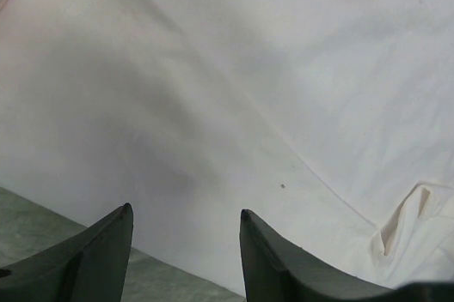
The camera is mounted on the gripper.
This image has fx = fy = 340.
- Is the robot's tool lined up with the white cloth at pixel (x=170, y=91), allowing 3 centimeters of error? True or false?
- True
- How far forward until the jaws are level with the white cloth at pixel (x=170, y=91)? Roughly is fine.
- 8 centimeters
